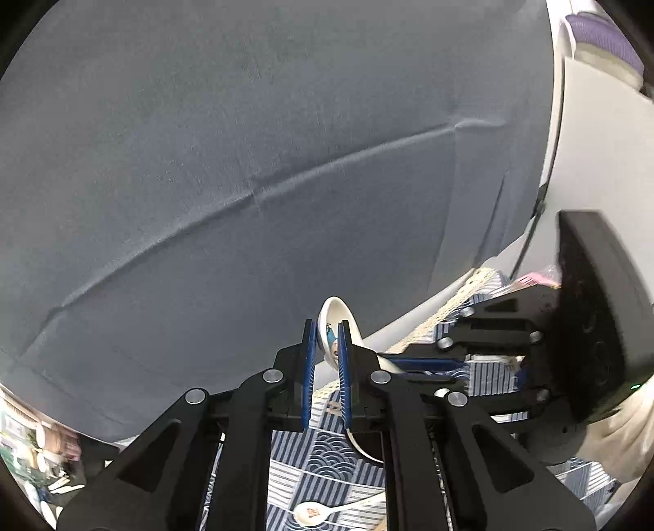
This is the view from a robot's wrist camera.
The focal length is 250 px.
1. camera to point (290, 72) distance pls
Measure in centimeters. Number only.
12.7
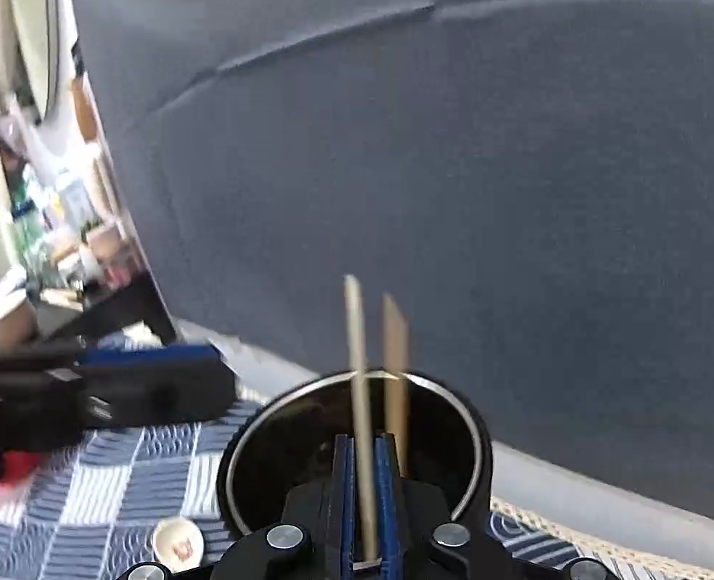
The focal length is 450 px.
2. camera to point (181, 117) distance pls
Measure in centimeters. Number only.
40.3
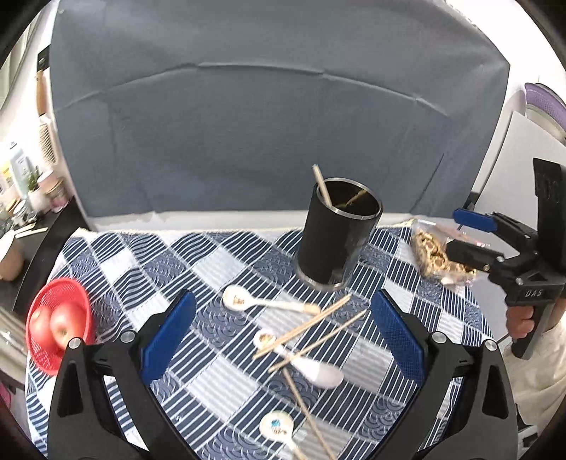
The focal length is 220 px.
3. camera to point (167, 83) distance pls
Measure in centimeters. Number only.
26.8
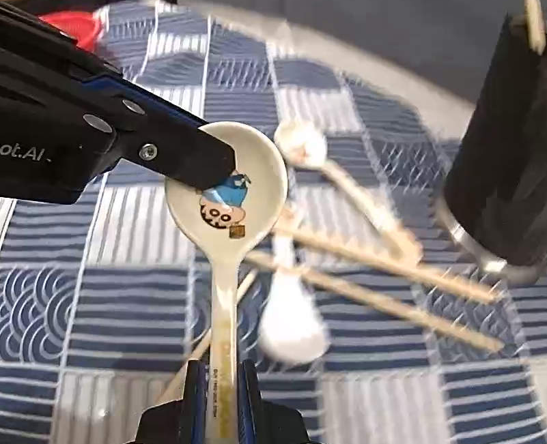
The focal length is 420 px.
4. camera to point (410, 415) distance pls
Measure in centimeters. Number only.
20.7
